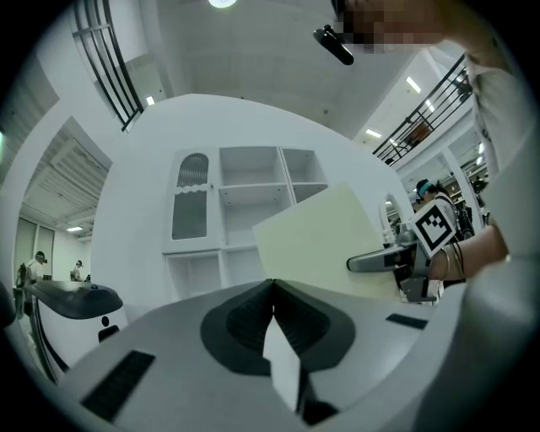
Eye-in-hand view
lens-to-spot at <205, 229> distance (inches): 21.8
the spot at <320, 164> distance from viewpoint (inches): 32.6
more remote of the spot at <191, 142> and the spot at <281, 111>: spot at <281, 111>
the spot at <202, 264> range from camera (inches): 28.0
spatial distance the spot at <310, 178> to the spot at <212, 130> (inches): 42.1
